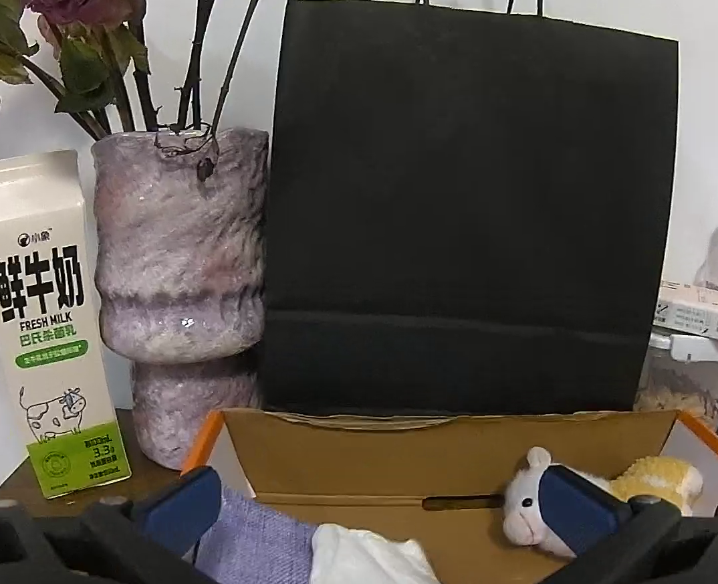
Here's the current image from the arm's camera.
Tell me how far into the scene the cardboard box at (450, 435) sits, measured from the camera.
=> 29.9 cm.
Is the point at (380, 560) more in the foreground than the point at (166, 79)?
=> Yes.
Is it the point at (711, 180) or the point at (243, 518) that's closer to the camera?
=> The point at (243, 518).
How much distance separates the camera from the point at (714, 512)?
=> 23.6 cm.
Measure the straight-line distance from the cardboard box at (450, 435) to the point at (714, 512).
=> 18.8 cm.
